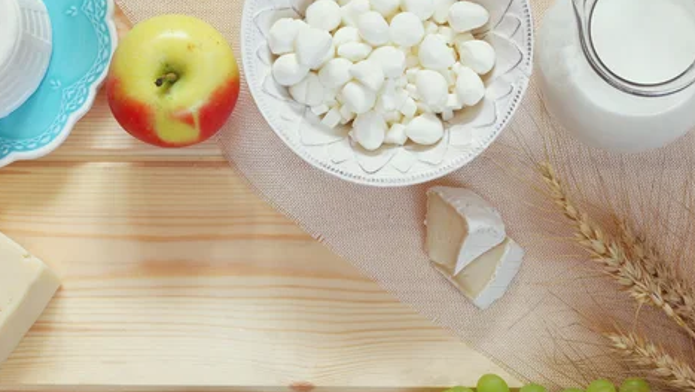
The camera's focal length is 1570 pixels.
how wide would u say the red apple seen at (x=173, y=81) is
Approximately 7.5 centimetres

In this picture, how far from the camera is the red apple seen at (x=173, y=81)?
Approximately 89.0 centimetres

